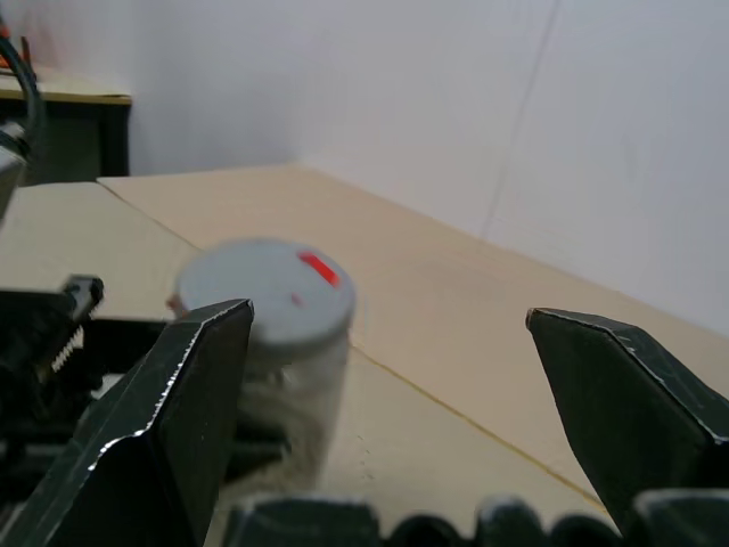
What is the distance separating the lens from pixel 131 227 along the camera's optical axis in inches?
20.41

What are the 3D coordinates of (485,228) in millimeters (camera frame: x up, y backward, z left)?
(69, -740, -206)

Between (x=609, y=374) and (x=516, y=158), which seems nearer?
(x=609, y=374)

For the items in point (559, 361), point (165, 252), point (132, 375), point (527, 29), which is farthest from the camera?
point (527, 29)

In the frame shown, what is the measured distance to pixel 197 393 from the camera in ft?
0.221

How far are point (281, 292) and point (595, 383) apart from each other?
0.079m

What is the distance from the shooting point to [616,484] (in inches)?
2.86

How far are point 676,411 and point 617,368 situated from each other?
1.2 centimetres

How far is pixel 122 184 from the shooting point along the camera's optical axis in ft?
2.116

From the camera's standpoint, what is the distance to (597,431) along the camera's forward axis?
0.253ft

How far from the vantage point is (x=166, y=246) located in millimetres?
488

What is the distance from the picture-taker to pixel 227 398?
0.081 meters

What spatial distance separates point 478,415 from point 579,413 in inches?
10.41

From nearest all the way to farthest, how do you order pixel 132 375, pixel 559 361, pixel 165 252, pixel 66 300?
pixel 132 375 → pixel 559 361 → pixel 66 300 → pixel 165 252

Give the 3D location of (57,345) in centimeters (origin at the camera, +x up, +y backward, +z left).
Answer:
(-2.1, -12.5, 8.5)

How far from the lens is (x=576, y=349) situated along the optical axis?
83mm

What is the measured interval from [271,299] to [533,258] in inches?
25.72

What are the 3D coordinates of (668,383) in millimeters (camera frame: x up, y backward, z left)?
(-16, -63, -44)

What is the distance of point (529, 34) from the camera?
25.85 inches

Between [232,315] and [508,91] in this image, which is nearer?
[232,315]
